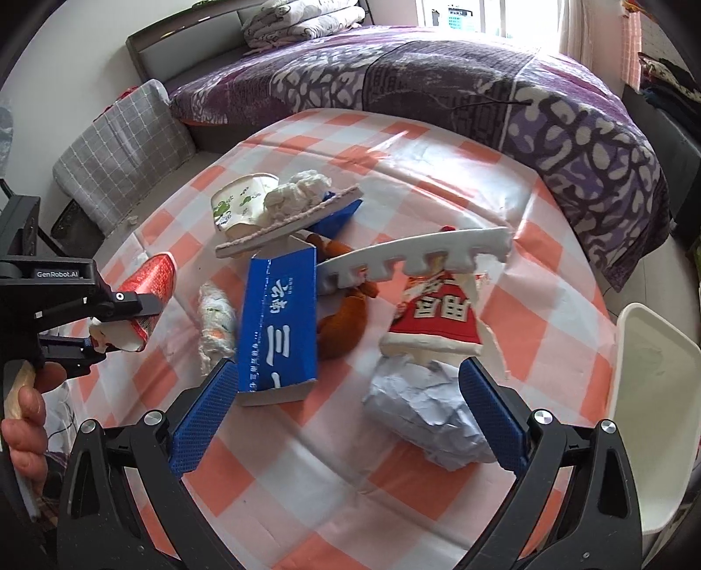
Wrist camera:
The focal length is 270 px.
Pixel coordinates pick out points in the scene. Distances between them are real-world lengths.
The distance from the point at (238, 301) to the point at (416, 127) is 343 millimetres.
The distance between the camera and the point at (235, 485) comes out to 145 millimetres.
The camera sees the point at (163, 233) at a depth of 319 millimetres.
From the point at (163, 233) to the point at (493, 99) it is 525 millimetres.
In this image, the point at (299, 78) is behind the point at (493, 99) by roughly 179 millimetres.
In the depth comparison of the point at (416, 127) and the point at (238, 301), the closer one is the point at (238, 301).
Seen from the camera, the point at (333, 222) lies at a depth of 241 millimetres.
